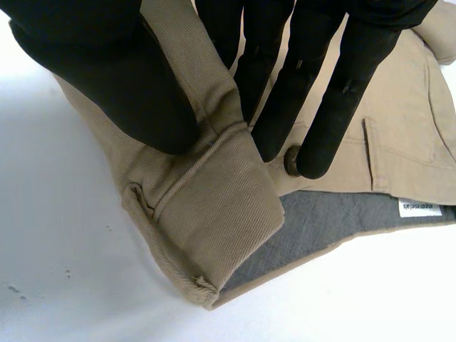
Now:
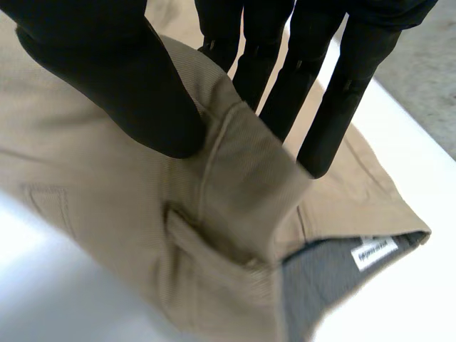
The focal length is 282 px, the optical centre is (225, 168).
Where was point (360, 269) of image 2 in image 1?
[401, 216]
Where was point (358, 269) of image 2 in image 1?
[399, 214]
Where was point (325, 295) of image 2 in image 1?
[365, 220]
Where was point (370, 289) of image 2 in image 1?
[403, 236]
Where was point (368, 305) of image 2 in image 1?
[396, 247]
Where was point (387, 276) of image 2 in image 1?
[422, 233]
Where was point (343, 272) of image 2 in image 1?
[385, 210]
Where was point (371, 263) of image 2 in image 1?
[412, 217]
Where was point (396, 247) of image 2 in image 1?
[440, 214]
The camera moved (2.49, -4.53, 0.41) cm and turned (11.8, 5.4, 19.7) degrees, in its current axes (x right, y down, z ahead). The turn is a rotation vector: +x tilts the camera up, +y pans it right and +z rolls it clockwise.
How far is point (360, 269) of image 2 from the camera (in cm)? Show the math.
Same point in image 1: (401, 216)
Lens distortion: small
Without the rotation = (401, 216) rotated by (-11.8, -5.4, -19.7) degrees = (387, 215)
Disparity in y = 215 - 269 = -54 px
Pixels from centre = 215 - 168 = 47 px
Depth = (focal length * move down - pixels from centre * move ahead) / disparity = (282 * (-4.53) - 47 * 0.41) / (-54) = (-1277.46 - 19.27) / (-54) = -1296.73 / (-54) = 24.0 cm
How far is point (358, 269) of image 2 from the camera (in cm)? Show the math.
Same point in image 1: (399, 214)
Lens distortion: small
Without the rotation = (399, 214) rotated by (-11.8, -5.4, -19.7) degrees = (384, 214)
Disparity in y = 214 - 269 = -55 px
Pixels from centre = 214 - 168 = 46 px
Depth = (focal length * move down - pixels from centre * move ahead) / disparity = (282 * (-4.53) - 46 * 0.41) / (-55) = (-1277.46 - 18.86) / (-55) = -1296.32 / (-55) = 23.6 cm
